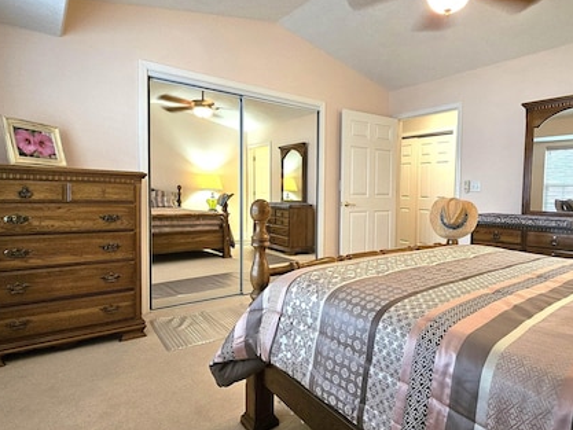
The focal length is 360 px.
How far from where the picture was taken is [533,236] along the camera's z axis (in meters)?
2.91

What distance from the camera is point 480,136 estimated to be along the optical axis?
371cm

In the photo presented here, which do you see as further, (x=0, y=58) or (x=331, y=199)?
(x=331, y=199)

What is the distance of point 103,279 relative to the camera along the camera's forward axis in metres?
2.69

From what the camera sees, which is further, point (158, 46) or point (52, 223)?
point (158, 46)

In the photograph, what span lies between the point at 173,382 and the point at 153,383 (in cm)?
11

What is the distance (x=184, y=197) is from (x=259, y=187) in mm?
804

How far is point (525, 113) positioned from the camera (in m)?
3.32

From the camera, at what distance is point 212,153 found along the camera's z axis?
12.4 feet

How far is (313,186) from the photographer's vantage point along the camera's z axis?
430 centimetres

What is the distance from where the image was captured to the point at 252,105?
3.77 metres

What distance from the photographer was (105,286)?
2.70 m

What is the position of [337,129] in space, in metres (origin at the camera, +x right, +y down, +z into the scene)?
(0.63, -1.02, 4.30)

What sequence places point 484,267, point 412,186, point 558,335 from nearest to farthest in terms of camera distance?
point 558,335 < point 484,267 < point 412,186

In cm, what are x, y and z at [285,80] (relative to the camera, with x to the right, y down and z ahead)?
(1, -142, 385)

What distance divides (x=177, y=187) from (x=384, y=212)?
2526 mm

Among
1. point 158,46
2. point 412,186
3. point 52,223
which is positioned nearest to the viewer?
point 52,223

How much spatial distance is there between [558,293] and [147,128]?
3054 mm

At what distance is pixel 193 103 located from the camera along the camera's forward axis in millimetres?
3547

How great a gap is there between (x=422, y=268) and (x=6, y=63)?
3042 mm

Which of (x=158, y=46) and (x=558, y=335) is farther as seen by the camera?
(x=158, y=46)

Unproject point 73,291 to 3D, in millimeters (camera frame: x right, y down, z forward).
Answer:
(-1364, 498, 2602)

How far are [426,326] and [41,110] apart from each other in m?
3.03
